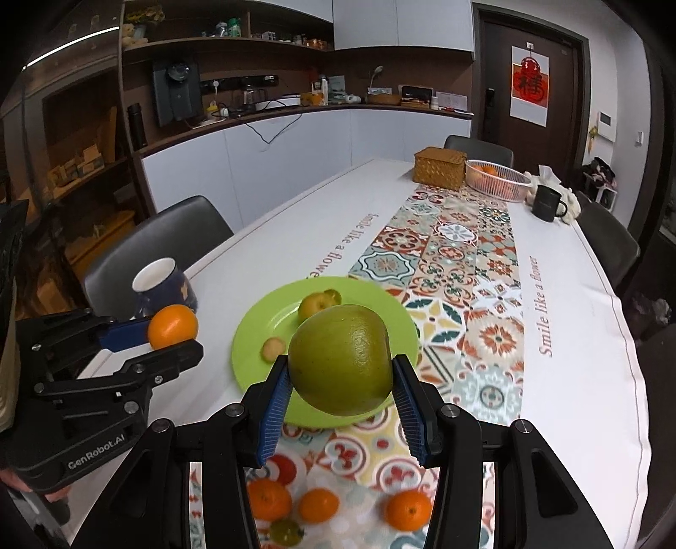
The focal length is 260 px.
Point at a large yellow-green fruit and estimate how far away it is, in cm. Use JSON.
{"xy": [339, 351], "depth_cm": 9.3}
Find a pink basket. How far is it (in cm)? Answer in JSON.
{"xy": [510, 186], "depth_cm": 63.8}
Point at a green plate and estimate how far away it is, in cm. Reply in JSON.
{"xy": [273, 315], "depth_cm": 33.5}
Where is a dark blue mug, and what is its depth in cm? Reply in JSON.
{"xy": [160, 284], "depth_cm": 28.5}
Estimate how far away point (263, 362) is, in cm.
28.2
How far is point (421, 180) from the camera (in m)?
0.763
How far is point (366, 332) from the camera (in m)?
0.097
